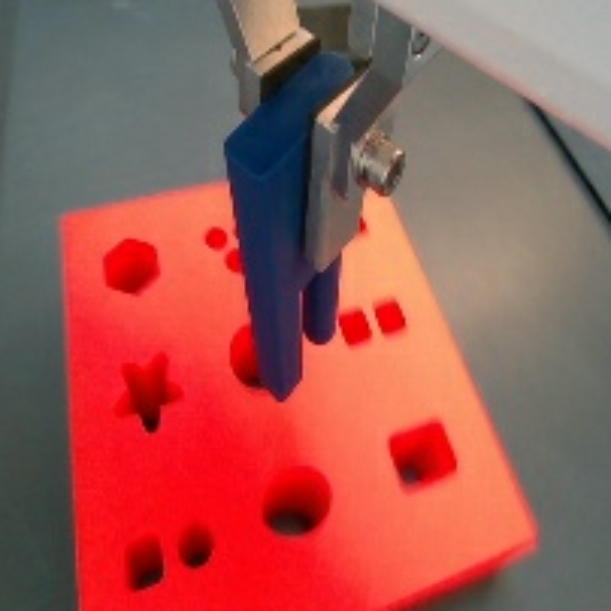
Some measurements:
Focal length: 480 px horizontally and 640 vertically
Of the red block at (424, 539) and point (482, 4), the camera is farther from the red block at (424, 539).
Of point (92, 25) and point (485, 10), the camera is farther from point (92, 25).
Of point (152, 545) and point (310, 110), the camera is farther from point (152, 545).
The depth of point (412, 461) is 29.6 cm.
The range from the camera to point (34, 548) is 25.9 cm.
